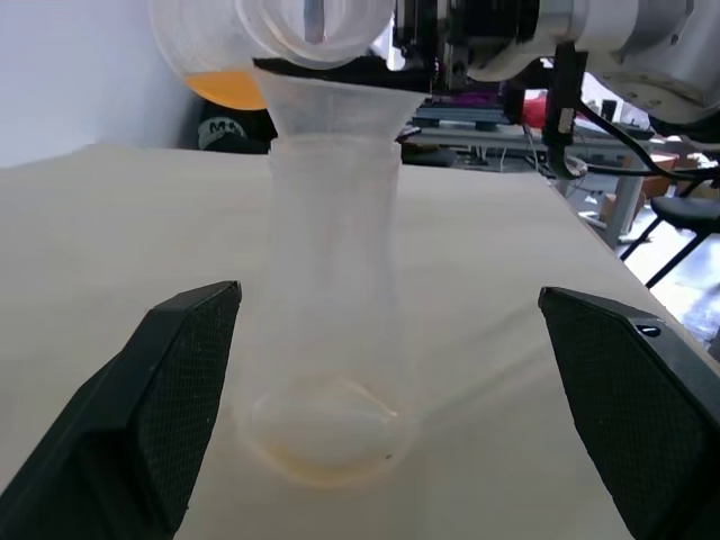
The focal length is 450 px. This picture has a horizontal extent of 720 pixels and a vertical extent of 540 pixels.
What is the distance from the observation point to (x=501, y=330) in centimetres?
29.3

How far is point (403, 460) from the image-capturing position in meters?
0.192

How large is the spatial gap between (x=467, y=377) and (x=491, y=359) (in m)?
0.026

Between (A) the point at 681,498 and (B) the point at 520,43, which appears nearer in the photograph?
(A) the point at 681,498

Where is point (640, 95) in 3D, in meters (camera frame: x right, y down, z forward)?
(0.164, -0.104, 0.256)

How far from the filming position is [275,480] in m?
0.180

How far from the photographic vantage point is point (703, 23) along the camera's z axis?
221 millimetres

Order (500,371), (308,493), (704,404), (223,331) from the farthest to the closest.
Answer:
(500,371) → (308,493) → (223,331) → (704,404)

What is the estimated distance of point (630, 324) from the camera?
74 millimetres

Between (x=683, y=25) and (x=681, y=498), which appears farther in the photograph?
(x=683, y=25)

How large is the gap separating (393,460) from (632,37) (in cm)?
23.8

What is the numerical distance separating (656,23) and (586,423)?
23.0 cm

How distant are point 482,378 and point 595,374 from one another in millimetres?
173

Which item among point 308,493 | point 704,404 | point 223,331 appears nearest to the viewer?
point 704,404

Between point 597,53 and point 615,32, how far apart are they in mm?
14

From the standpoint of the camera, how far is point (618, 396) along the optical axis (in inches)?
2.87

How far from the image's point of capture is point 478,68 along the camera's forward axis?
0.203 m

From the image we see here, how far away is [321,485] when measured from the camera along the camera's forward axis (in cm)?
17.9

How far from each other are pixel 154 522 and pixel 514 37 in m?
0.215

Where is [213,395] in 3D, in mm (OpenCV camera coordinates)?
(-28, 23, 83)

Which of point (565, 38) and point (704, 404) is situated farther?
point (565, 38)

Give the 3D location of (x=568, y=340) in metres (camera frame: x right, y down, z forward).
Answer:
(0.043, 0.014, 0.091)

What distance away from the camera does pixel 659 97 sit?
10.00 inches
